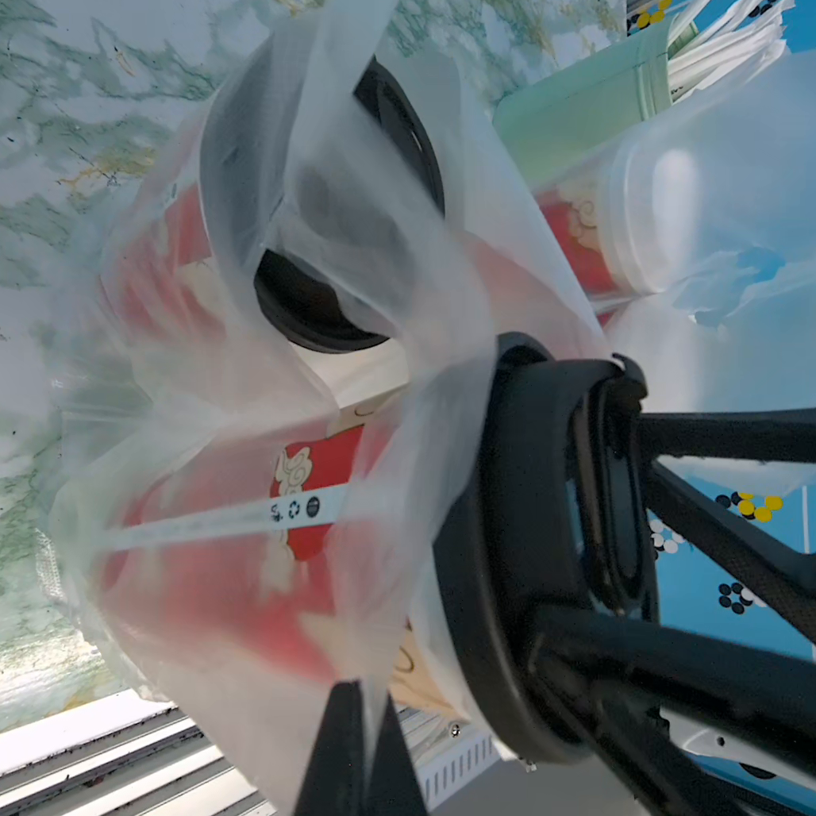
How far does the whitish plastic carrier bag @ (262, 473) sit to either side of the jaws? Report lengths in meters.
Left by 0.024m.
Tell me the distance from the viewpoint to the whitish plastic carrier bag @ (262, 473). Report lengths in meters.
0.150m.
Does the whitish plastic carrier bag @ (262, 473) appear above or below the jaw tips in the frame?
Above.
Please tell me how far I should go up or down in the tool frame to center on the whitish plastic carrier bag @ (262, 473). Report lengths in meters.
Up by 0.006m.
